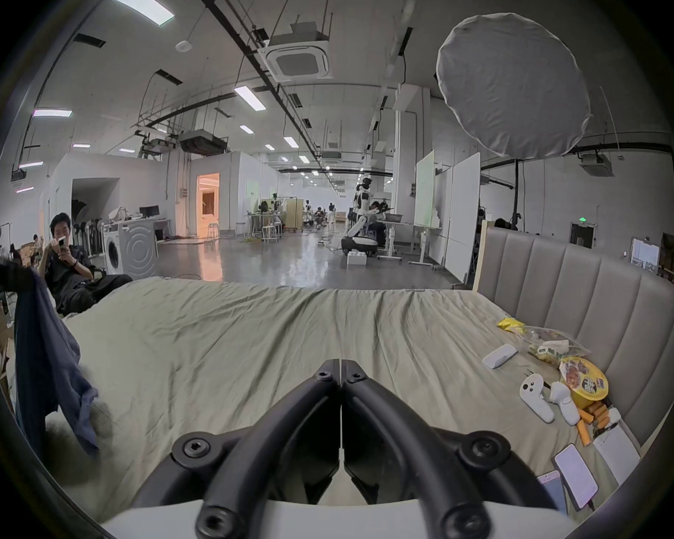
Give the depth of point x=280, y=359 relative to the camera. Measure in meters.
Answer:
0.469 meters
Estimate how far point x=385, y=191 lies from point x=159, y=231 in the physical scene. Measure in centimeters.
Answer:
783.3 centimeters
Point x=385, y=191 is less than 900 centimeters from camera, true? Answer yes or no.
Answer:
yes
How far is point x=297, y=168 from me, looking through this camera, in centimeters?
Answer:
682.3 centimeters
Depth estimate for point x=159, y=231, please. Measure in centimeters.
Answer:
525.2 centimeters
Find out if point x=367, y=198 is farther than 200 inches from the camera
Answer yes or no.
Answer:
no
